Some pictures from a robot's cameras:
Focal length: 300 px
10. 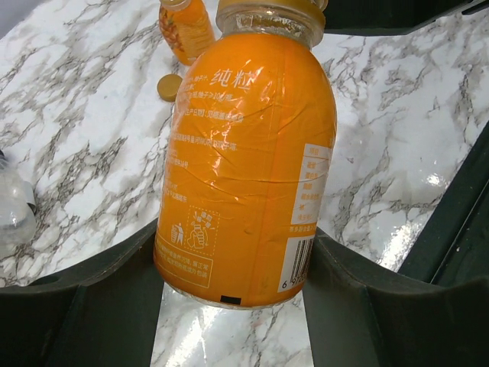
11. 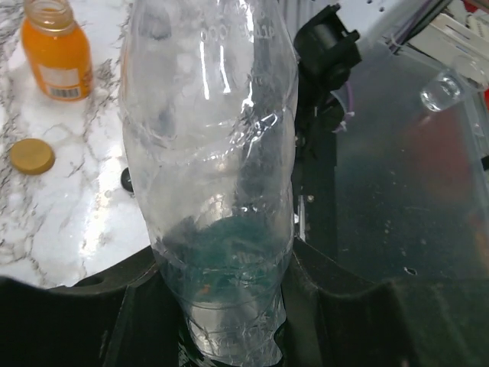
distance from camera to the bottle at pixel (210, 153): 74 mm.
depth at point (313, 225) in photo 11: 427 mm.
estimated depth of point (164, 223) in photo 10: 105 mm.
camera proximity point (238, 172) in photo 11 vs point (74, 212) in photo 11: Point (238, 172) in photo 11.
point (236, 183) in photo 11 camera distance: 75 mm.
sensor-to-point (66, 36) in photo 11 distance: 299 mm.
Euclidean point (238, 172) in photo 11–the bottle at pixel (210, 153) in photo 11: 8 mm.
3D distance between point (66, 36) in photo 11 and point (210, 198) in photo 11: 322 mm.
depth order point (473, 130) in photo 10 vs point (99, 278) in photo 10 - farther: Point (473, 130) in photo 10.
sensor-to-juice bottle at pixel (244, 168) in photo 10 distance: 90 mm.
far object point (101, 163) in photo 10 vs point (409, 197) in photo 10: Point (101, 163) in photo 10.
